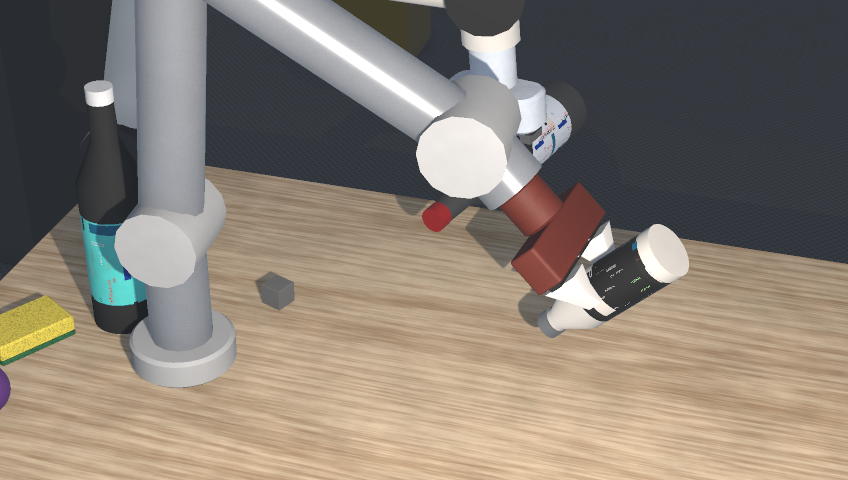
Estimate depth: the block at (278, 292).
159 centimeters
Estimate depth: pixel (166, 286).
141 centimeters
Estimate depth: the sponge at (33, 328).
152 centimeters
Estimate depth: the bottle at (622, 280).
131 centimeters
